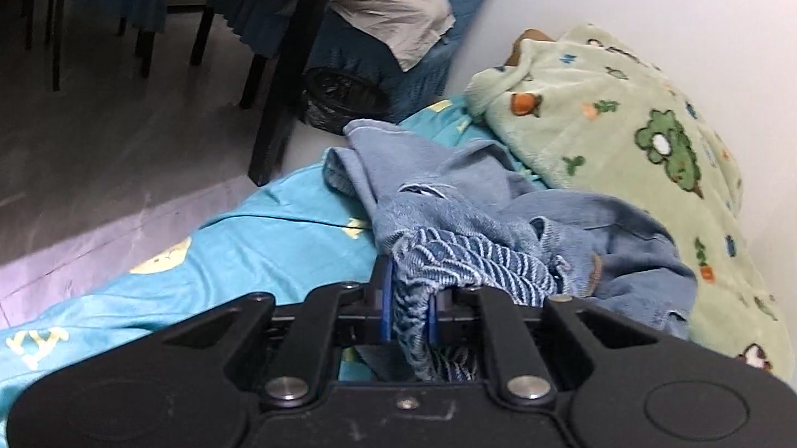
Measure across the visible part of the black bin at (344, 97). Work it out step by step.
Real size ≈ 20.2 cm
Opposite edges: (300, 94), (388, 113)
Apparent size = √((388 − 300)² + (113 − 94)²) = 90 px
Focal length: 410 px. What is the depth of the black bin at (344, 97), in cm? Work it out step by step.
Distance = focal length × real size / apparent size = 410 × 20.2 / 90 = 92.0 cm
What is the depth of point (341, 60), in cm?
99.5
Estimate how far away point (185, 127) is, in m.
1.008
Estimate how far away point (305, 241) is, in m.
0.359
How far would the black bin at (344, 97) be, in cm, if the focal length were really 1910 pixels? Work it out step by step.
Distance = focal length × real size / apparent size = 1910 × 20.2 / 90 = 428.7 cm
